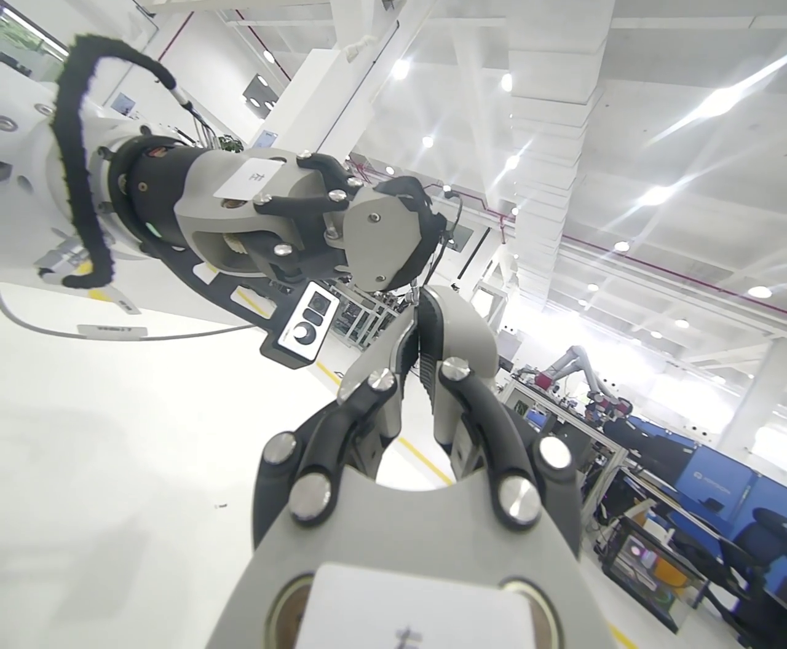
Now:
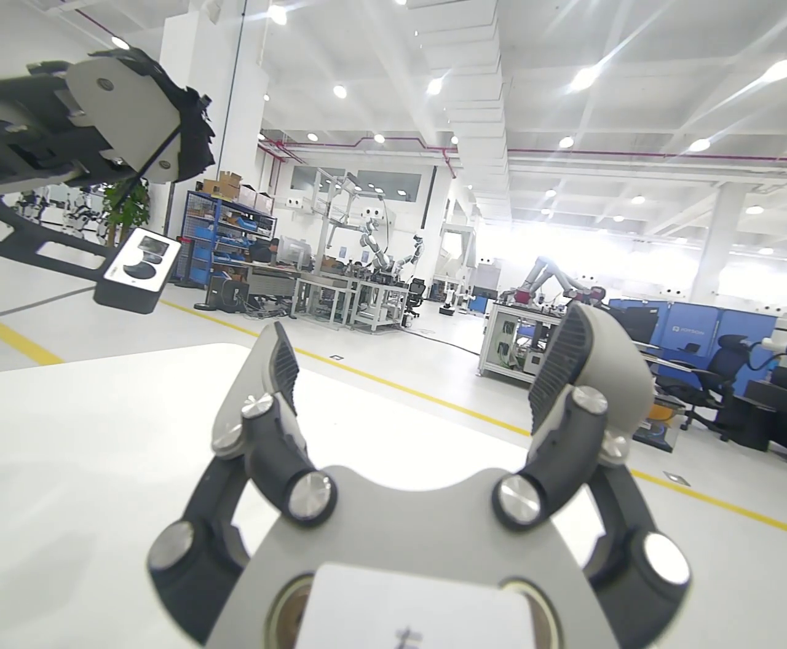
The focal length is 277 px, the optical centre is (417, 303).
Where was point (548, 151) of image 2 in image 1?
[602, 249]
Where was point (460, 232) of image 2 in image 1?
[493, 293]
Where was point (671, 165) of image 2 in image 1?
[725, 301]
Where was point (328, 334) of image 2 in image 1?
[339, 347]
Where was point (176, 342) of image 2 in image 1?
[201, 308]
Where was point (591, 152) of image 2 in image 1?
[644, 263]
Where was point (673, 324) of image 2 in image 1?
[695, 469]
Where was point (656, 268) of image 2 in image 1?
[687, 399]
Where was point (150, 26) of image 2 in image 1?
[296, 50]
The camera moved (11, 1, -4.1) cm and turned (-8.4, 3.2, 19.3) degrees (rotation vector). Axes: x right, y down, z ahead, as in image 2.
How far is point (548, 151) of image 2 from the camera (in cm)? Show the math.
Same point in image 1: (602, 249)
Lens distortion: small
With the camera's turn undone = (602, 249) rotated by (8.4, -3.2, -19.3) degrees = (555, 151)
Disparity in x = 555 - 548 = 7 px, too small to triangulate
Estimated depth: about 587.4 cm
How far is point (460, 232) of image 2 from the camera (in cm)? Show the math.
Same point in image 1: (493, 293)
Lens distortion: small
With the camera's turn undone = (493, 293) rotated by (8.4, -3.2, -19.3) degrees = (464, 231)
Disparity in x = 464 - 460 = 4 px, too small to triangulate
Estimated depth: about 687.9 cm
